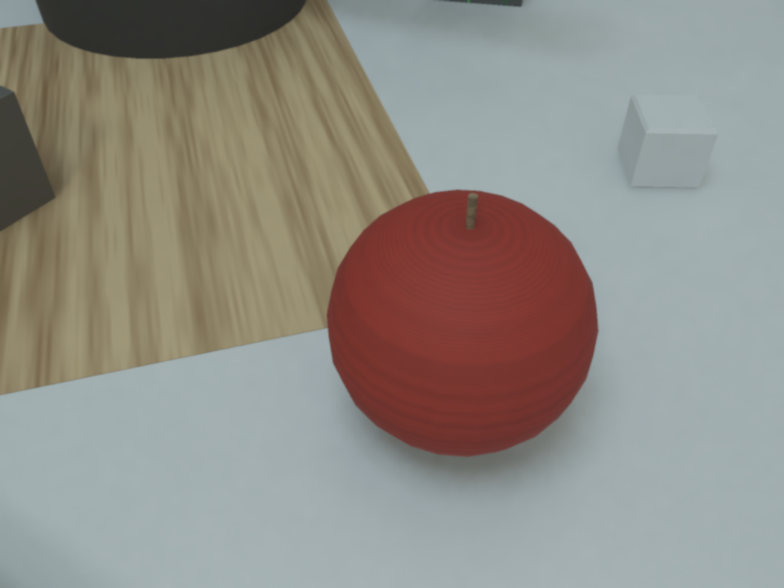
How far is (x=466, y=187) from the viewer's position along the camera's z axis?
1.095 feet

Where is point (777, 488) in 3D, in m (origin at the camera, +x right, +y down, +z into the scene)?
(0.117, 0.059, 0.226)

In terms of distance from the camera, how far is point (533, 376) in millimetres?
190

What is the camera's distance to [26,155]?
30.5cm

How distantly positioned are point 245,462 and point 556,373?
10.2cm

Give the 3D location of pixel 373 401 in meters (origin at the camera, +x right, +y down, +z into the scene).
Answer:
(-0.005, 0.029, 0.202)

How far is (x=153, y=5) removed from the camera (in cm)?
39.4

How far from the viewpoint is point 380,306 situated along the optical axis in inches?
7.61

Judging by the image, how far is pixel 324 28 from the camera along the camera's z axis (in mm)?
444

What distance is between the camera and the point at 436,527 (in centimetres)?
21.7

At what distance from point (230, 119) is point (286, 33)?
0.315 ft

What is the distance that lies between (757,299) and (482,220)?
144 mm

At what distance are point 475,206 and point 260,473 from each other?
106 mm

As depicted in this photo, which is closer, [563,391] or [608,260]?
[563,391]

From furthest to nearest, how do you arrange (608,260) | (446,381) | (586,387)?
(608,260) > (586,387) > (446,381)

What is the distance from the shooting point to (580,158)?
35.0cm

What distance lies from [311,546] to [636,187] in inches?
8.54

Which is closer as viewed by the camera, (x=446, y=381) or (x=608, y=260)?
(x=446, y=381)

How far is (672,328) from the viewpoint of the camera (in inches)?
10.75

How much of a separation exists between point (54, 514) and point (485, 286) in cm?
14.4

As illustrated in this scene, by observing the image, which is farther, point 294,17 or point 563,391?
point 294,17

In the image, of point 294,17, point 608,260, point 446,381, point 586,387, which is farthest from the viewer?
point 294,17

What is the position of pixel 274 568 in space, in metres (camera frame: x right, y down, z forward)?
(-0.033, 0.077, 0.208)
